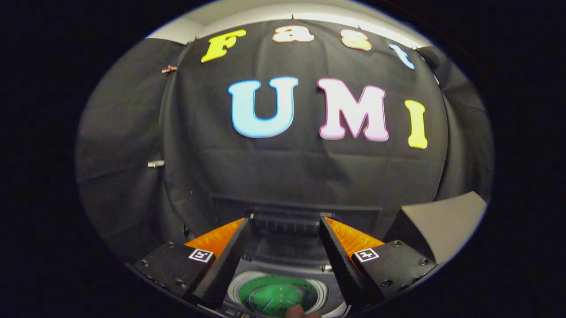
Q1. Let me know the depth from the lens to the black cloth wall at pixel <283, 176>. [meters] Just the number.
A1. 0.635

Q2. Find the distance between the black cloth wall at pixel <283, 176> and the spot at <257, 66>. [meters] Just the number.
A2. 0.642

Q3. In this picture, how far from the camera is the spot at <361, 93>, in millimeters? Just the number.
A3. 530

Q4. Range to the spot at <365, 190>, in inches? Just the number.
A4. 24.2

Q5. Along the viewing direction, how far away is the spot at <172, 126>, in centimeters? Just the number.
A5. 62.1

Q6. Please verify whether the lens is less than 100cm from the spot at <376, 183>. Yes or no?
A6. yes

